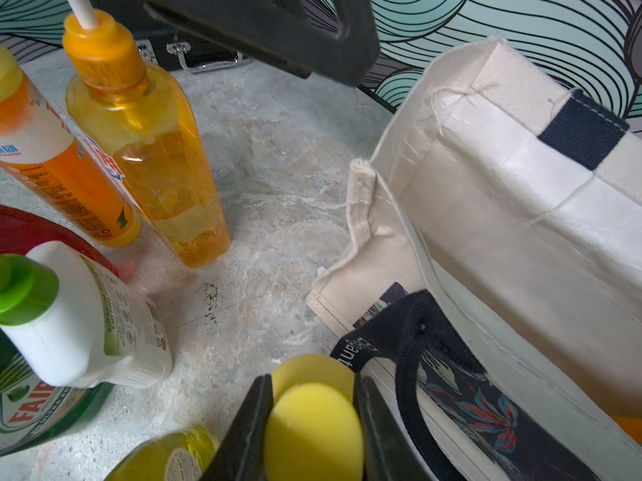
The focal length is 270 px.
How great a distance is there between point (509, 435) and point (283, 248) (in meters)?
0.269

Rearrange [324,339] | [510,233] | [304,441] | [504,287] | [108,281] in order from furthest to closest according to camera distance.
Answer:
[324,339] > [504,287] > [510,233] > [108,281] > [304,441]

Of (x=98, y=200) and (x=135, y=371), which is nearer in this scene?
(x=135, y=371)

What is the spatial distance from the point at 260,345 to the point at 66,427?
172 millimetres

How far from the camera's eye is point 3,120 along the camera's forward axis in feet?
0.531

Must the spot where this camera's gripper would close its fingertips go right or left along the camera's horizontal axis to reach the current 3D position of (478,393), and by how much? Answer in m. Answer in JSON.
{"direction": "right", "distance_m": 0.112}

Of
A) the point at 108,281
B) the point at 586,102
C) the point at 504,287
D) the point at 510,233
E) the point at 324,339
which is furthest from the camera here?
the point at 324,339

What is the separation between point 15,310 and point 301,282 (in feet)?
0.819

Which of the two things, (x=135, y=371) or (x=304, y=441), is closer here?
(x=304, y=441)

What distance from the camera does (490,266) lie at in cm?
26.5

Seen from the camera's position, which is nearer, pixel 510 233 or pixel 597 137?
pixel 597 137

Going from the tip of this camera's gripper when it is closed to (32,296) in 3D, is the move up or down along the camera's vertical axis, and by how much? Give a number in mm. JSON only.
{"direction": "up", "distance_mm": 24}

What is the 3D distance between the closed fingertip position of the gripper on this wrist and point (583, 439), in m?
0.102

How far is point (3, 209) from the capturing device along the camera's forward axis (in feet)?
0.567

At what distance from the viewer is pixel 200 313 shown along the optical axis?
1.001ft

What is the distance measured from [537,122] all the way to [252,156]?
0.339m

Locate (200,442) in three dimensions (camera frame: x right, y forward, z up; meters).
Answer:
(-0.105, 0.231, -0.163)

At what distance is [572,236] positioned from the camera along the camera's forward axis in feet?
0.643

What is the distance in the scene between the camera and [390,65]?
1.629 feet

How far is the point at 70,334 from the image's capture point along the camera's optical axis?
142 mm

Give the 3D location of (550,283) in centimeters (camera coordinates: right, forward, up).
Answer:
(18.9, 23.1, -3.3)

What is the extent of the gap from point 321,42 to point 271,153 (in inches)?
13.59

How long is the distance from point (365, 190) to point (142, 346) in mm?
209

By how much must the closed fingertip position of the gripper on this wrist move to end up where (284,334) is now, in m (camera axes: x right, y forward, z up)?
(-0.039, 0.215, -0.051)

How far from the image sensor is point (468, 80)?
0.603 feet

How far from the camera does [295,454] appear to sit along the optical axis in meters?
0.075

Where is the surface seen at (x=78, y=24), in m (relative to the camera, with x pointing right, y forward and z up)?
(-0.127, 0.135, 0.105)
